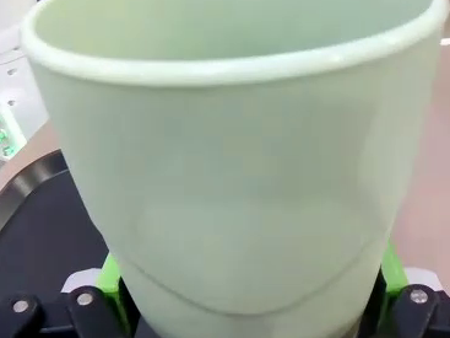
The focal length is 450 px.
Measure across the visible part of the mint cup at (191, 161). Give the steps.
True size ≈ 6.1 cm
Edges: (66, 161), (412, 161)
Size in the image = 412 - 66 = 346 px
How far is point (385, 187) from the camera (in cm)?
7.3
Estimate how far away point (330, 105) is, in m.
0.056
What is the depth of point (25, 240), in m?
0.257
